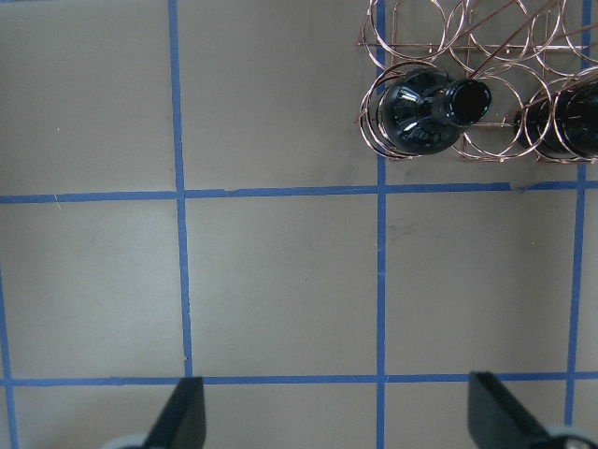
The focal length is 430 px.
What's the depth of the spot at x=520, y=29 in this frame in meters? Digits only.
=> 0.495
Range to the spot at x=56, y=82 in meters? Digits only.
=> 0.523
Depth to the spot at x=77, y=251, please. (Unit: meters) Digits only.
=> 0.546
Estimate depth: the spot at x=368, y=43. (Unit: meters) Digits only.
=> 0.508
So how far is the spot at x=171, y=267 from the spot at x=77, y=251 in meters? Digits only.
=> 0.121
Please report the distance between the lens and the spot at x=171, y=267. (Unit: meters) Digits only.
=> 0.545
Estimate how far from the lens the spot at x=271, y=402 is. (Unit: meters) Digits only.
=> 0.561
Is the gap between the camera and the spot at x=519, y=138 smaller than 0.3 m?
=> No.
